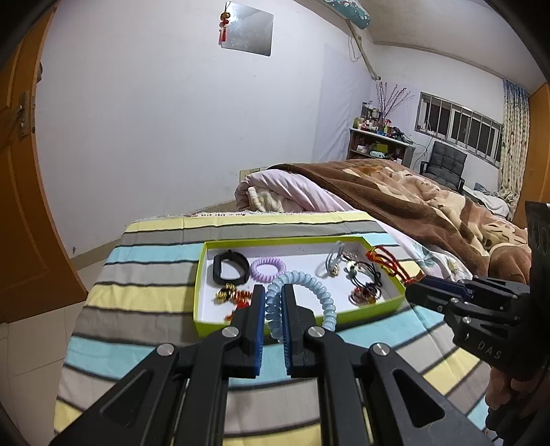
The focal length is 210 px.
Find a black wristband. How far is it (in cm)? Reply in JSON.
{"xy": [232, 256], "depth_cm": 32.2}
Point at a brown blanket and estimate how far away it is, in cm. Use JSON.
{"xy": [436, 215], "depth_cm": 62.6}
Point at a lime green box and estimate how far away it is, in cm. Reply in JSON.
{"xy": [300, 253], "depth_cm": 35.6}
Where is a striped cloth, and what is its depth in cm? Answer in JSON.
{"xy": [138, 307], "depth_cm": 23.0}
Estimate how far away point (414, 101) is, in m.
1.717
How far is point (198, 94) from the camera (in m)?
0.968
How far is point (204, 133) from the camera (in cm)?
112.7
